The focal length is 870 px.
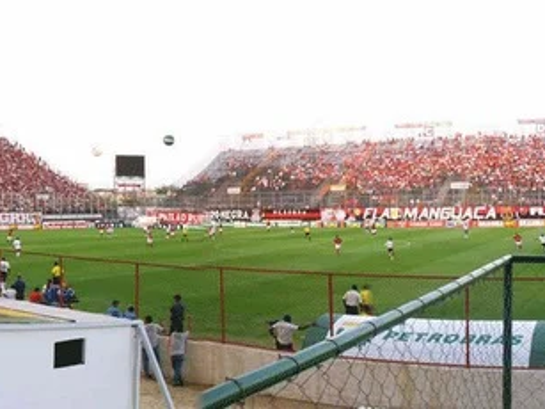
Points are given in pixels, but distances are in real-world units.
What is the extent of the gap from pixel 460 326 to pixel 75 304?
36.3ft

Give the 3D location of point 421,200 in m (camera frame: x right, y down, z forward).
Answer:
(13.12, -0.39, 79.13)

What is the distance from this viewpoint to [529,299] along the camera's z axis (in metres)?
22.0

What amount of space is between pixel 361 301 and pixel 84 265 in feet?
57.9

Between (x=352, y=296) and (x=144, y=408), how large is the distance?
4.96m

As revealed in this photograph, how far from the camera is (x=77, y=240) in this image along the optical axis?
5263 centimetres

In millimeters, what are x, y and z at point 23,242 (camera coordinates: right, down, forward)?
(-14983, 2309, 51703)

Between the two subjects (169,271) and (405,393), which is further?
(169,271)

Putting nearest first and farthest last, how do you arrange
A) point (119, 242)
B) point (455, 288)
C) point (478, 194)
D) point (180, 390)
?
point (455, 288) → point (180, 390) → point (119, 242) → point (478, 194)

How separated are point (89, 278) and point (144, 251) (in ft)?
47.5

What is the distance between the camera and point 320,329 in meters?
15.1

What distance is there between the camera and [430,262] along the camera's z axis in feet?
111

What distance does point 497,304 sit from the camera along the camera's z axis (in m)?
20.1

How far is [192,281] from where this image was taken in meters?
26.9

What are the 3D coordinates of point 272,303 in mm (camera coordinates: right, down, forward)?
(-9, 2476, 22086)

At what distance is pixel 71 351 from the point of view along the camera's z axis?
34.4 ft

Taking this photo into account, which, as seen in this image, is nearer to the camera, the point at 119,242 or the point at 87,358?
the point at 87,358

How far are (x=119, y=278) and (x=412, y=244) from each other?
67.1ft

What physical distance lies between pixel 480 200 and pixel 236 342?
6418 centimetres

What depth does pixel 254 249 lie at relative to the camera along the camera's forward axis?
4277 centimetres

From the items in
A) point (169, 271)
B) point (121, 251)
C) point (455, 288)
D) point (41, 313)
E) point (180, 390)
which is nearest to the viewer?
point (455, 288)

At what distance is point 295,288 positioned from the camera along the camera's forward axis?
2482 centimetres
